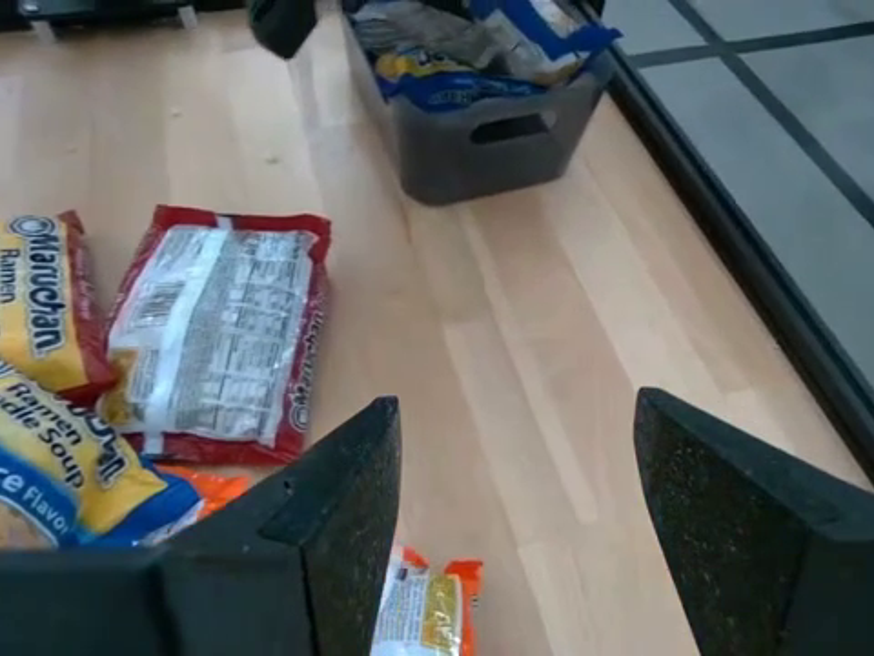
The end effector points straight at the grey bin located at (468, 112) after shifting 0.2 in left and 2.0 in up.
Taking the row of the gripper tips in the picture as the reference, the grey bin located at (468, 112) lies above it.
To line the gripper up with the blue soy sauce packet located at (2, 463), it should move 7.2 in left and 2.8 in down.
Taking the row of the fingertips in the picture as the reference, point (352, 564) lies below it.
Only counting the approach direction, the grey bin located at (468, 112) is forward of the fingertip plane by 10.0 in.
